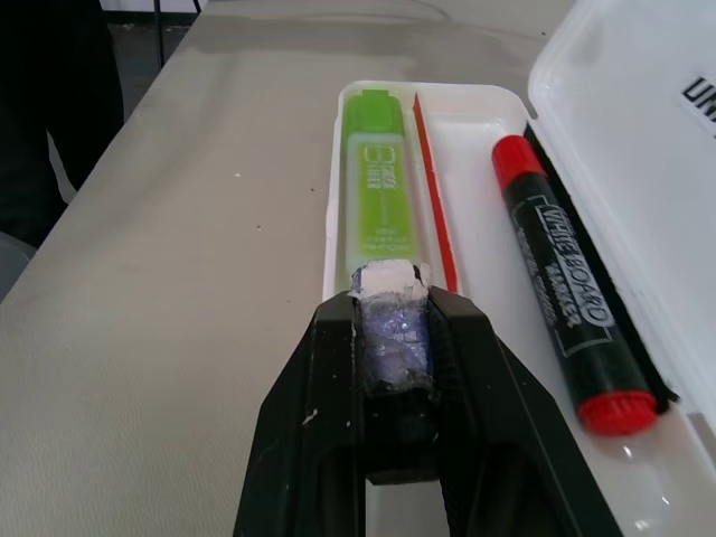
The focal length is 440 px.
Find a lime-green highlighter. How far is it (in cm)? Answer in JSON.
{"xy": [382, 232], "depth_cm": 14.8}
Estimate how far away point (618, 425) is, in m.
0.109
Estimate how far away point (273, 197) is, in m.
0.187
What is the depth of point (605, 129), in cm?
16.7
